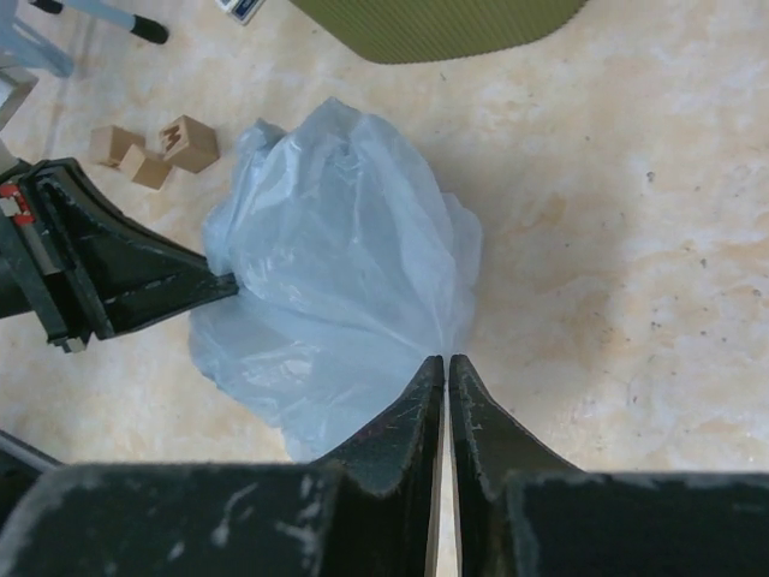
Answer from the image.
farther object (the small wooden block at column 189, row 144 | the trash bag): The small wooden block
width of the small wooden block at column 189, row 144 in scene: 4.7 centimeters
the small wooden block at column 189, row 144 / the trash bag at column 352, row 341 distance: 26.4 centimeters
